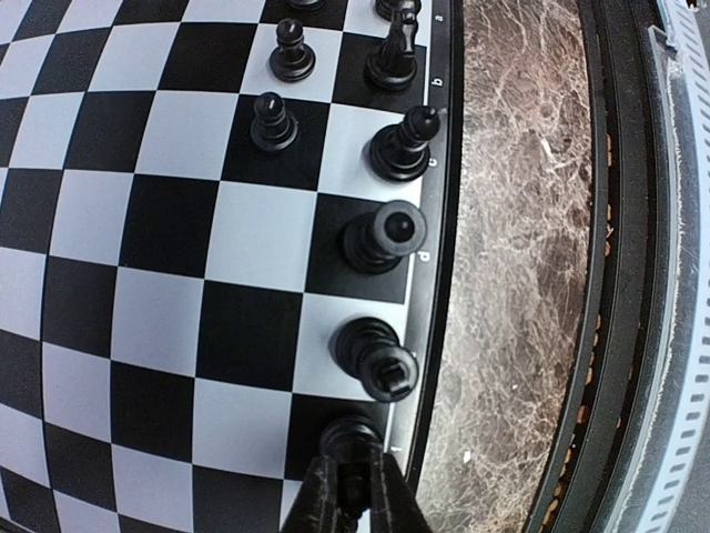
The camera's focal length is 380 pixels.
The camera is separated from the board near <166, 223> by 4.4 in.
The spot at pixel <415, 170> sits 4.4 in from the camera.
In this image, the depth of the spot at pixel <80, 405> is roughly 4.2 in.
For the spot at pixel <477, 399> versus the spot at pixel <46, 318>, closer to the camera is the spot at pixel <46, 318>.
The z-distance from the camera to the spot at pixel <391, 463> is 3.3 in.
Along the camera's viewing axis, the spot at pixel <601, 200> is 5.7 in out.
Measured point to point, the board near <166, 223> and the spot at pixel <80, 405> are 2.9 in apart.
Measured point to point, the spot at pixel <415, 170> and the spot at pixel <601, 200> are 4.0 in apart.
